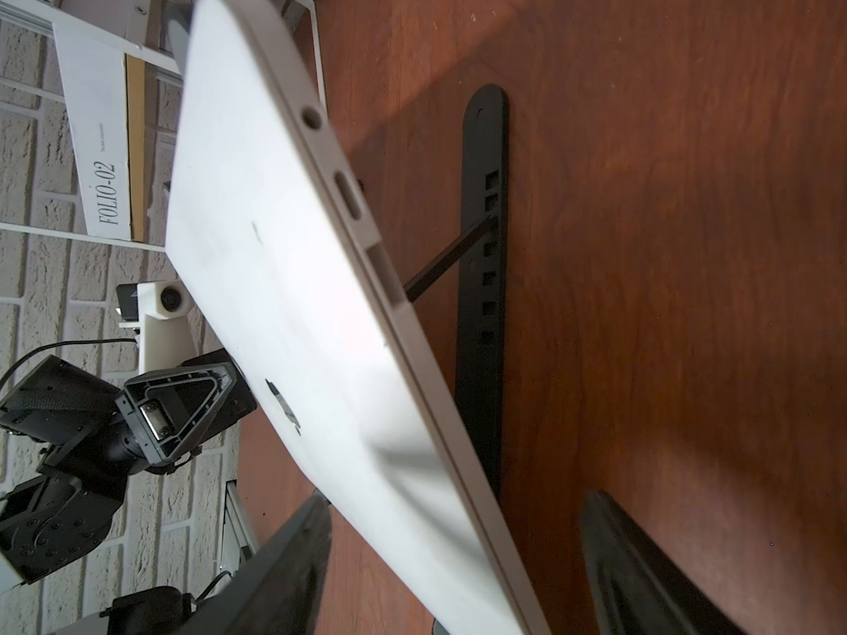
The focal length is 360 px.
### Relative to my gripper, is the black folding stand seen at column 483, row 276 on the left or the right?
Right.

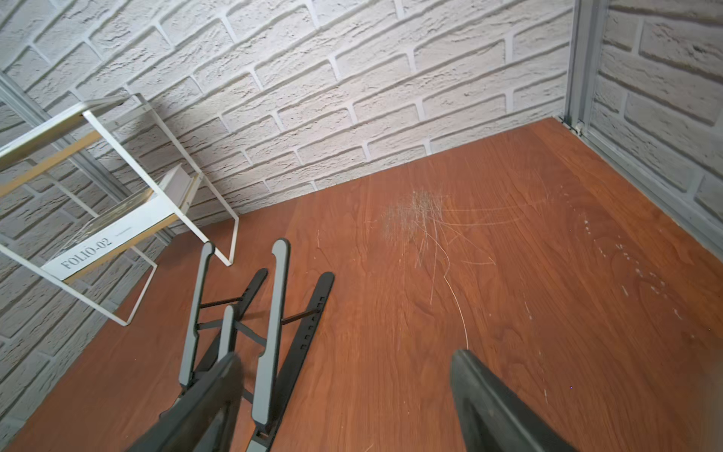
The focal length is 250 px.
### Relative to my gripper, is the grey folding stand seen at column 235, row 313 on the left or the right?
Left.

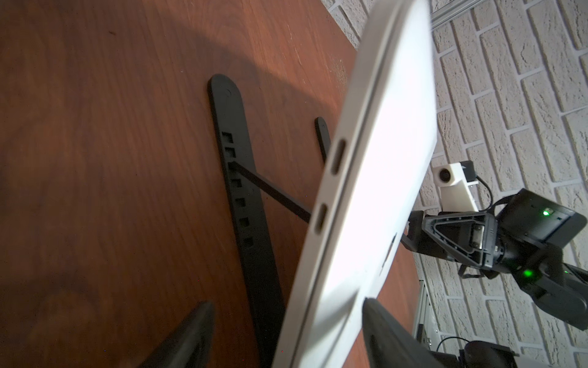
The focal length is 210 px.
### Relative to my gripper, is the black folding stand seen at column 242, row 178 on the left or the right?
Left.

